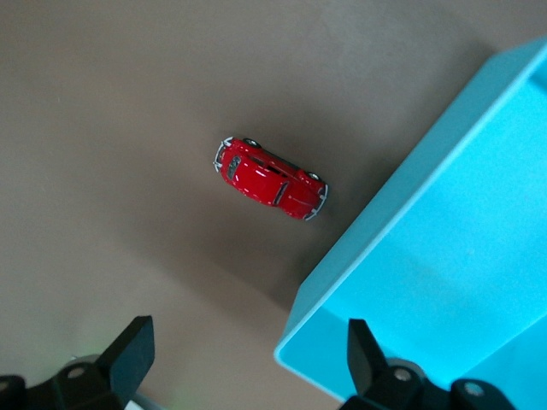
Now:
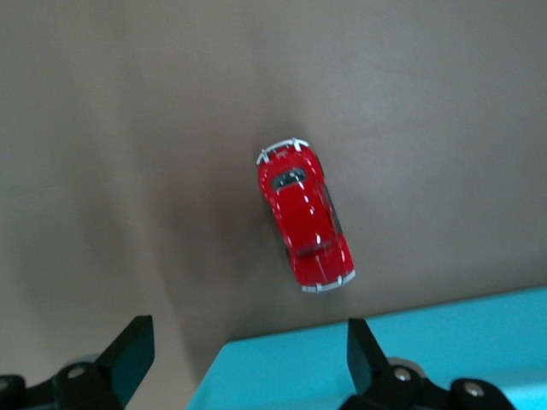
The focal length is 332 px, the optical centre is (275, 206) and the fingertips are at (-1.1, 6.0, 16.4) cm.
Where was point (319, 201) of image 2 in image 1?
[258, 165]
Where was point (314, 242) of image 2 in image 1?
[278, 189]
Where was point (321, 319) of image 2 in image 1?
[339, 227]
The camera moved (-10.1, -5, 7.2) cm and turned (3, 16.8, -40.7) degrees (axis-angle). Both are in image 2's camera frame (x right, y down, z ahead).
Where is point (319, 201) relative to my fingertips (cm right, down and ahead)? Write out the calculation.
In image 1: (258, 165)
Lens distortion: small
Without the rotation = (258, 165) rotated by (-3, -16.8, 40.7) degrees = (192, 144)
Shift in x = 192 − 319 = -127 px
Pixels from centre = 192 − 275 = -83 px
Depth = (focal length × move right − pixels from centre × move ahead) / shift = (332 × (-10.1) − (-83) × 7.2) / (-127) = (-3353.2 − (-597.6)) / (-127) = -2755.6 / (-127) = 21.7 cm
Right of the camera = (x − centre x) × depth / focal length = (319 − 275) × 21.7 / 332 = 2.9 cm
Down from the camera = (y − centre y) × depth / focal length = (201 − 206) × 21.7 / 332 = -0.3 cm
From the fingertips = (right, down, depth) − fingertips = (2.9, -0.3, 21.7) − (-1.1, 6.0, 16.4) = (4.0, -6.3, 5.3) cm
Between the fingers? no
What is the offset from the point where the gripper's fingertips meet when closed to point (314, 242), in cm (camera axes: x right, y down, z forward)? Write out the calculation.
In image 1: (278, 189)
Lens distortion: small
Without the rotation = (278, 189) rotated by (-3, -16.8, 40.7) degrees = (191, 177)
Shift in x = 191 − 314 = -123 px
Pixels from centre = 191 − 275 = -84 px
Depth = (focal length × move right − pixels from centre × move ahead) / shift = (332 × (-10.1) − (-84) × 7.2) / (-123) = (-3353.2 − (-604.8)) / (-123) = -2748.4 / (-123) = 22.3 cm
Right of the camera = (x − centre x) × depth / focal length = (314 − 275) × 22.3 / 332 = 2.6 cm
Down from the camera = (y − centre y) × depth / focal length = (242 − 206) × 22.3 / 332 = 2.4 cm
From the fingertips = (right, down, depth) − fingertips = (2.6, 2.4, 22.3) − (-1.1, 6.0, 16.4) = (3.7, -3.6, 5.9) cm
Between the fingers? no
